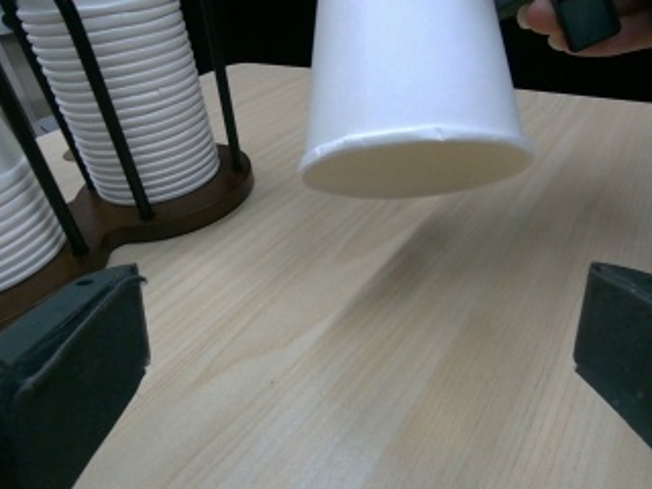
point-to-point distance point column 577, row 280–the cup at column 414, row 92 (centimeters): 11.9
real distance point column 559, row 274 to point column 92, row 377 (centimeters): 18.6
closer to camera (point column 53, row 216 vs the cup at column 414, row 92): cup at column 414, row 92
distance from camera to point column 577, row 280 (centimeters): 18.8
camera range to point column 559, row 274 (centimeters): 19.2
